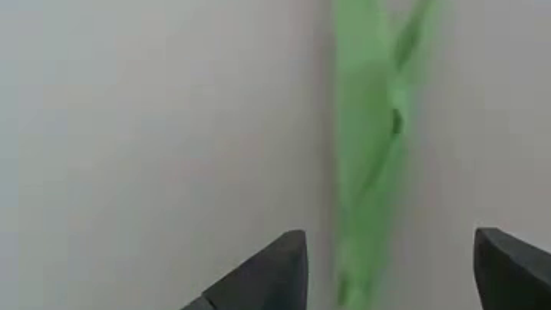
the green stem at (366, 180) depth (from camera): 14.5 centimeters
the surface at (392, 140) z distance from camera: 14.8 centimeters
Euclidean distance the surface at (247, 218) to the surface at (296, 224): 1.5 centimeters
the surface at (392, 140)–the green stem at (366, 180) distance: 1.5 centimeters
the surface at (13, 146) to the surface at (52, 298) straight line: 4.5 centimeters
